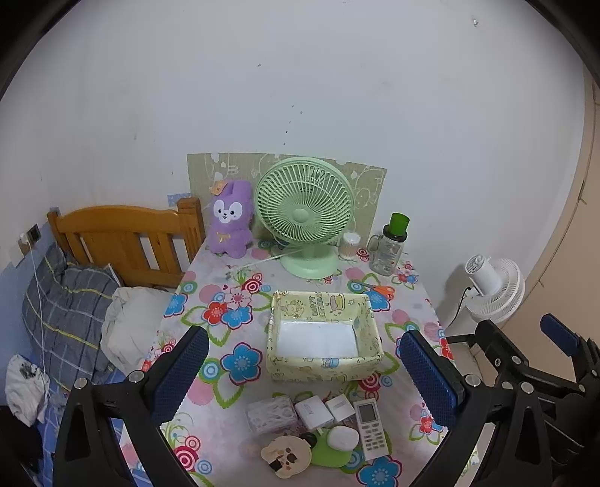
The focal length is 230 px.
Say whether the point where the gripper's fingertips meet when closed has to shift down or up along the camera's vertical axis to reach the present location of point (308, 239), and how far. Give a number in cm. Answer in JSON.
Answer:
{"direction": "up", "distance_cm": 8.5}

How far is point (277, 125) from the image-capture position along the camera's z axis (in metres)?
0.536

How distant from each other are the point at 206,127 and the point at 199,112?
54 millimetres

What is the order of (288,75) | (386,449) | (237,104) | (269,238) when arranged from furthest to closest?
(269,238), (237,104), (288,75), (386,449)

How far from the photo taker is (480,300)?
2.251 ft

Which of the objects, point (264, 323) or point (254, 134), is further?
point (254, 134)

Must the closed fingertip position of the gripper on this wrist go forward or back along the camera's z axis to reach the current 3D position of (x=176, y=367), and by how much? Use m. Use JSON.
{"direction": "back", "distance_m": 0.054}

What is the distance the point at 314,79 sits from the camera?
45.2 cm

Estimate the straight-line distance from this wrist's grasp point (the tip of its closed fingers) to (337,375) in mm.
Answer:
303

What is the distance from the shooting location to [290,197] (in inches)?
17.60

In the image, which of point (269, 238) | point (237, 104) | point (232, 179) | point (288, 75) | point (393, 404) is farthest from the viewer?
point (269, 238)

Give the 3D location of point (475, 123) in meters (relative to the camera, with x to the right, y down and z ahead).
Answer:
(0.544, -0.438, 0.471)

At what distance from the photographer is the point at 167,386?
0.068 m

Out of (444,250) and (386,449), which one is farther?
(444,250)

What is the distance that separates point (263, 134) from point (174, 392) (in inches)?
24.64

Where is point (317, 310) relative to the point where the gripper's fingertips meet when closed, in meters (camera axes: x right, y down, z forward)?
(0.030, 0.068, 0.348)

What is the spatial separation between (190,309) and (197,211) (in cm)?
31.9

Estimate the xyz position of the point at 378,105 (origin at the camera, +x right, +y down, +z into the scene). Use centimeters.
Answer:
(20.2, -42.0, 48.9)

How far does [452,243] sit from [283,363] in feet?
2.586

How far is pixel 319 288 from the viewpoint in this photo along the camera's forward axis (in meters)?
0.603

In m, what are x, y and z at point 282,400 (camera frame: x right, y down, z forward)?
(-0.036, 0.240, 0.347)

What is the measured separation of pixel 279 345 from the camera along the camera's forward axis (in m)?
0.451

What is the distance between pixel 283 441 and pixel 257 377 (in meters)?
0.141

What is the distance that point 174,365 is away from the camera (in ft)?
0.249

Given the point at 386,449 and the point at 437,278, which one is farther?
the point at 437,278

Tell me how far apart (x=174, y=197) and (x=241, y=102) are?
0.374 m

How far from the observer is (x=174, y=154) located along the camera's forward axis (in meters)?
0.566
